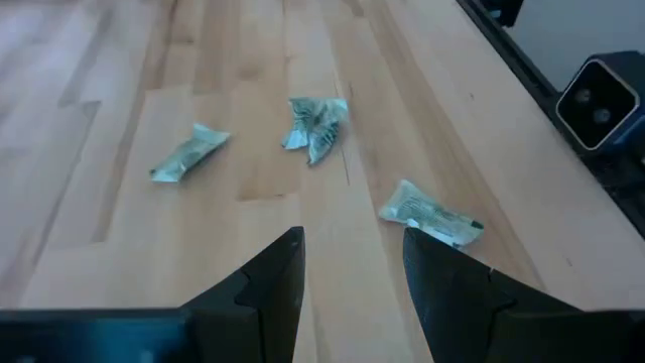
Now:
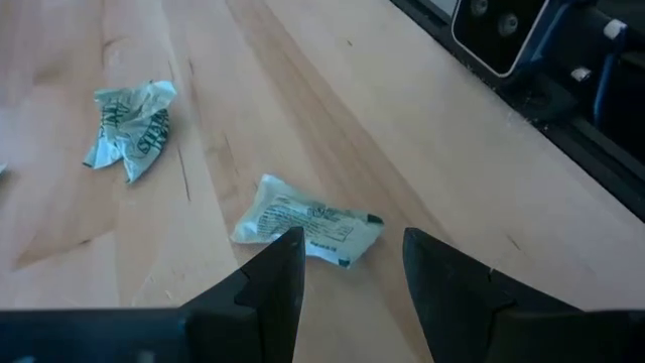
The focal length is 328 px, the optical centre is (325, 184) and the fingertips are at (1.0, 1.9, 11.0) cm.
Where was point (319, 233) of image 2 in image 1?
[440, 224]
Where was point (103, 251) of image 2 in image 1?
[292, 204]
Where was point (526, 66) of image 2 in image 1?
[609, 146]
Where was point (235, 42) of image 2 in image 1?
[384, 78]
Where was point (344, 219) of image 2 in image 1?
[455, 220]
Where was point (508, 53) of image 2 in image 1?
[597, 135]
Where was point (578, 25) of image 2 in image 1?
out of view
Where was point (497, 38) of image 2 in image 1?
[591, 122]
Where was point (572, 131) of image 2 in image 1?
[635, 200]
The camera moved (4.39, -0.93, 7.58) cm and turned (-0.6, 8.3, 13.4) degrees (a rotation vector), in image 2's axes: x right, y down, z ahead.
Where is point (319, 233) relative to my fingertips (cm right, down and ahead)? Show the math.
In image 1: (440, 224)
Lens distortion: small
With the camera's turn undone = (440, 224) rotated by (0.6, -8.3, -13.4) degrees = (395, 198)
Parallax in x = 395 - 319 = 76 px
Pixels from centre = 395 - 325 = 70 px
Depth = (focal length * move right - pixels from centre * move ahead) / parallax = (328 * 4.39 - 70 * 7.58) / 76 = (1439.92 - 530.6) / 76 = 909.32 / 76 = 12.0 cm
Right of the camera = (x - centre x) * depth / focal length = (319 - 325) * 12.0 / 328 = -0.2 cm
Down from the camera = (y - centre y) * depth / focal length = (233 - 184) * 12.0 / 328 = 1.8 cm
Offset = (right, down, depth) - fingertips = (-0.2, 1.8, 12.0) - (1.0, 1.9, 11.0) = (-1.2, -0.1, 1.0) cm
Is that point where the fingertips would close? maybe
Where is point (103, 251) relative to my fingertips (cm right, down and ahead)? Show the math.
In image 1: (292, 204)
Lens distortion: small
With the camera's turn undone = (292, 204) rotated by (0.6, -8.3, -13.4) degrees = (249, 214)
Parallax in x = 249 - 103 = 146 px
Pixels from centre = 249 - 325 = -76 px
Depth = (focal length * move right - pixels from centre * move ahead) / parallax = (328 * 4.39 - (-76) * 7.58) / 146 = (1439.92 - (-576.08)) / 146 = 2016 / 146 = 13.8 cm
Right of the camera ~ -9.5 cm
Down from the camera ~ 2.8 cm
Offset = (right, down, depth) - fingertips = (-9.5, 2.8, 13.8) - (1.0, 1.9, 11.0) = (-10.5, 0.9, 2.8) cm
Is that point where the fingertips would close? no
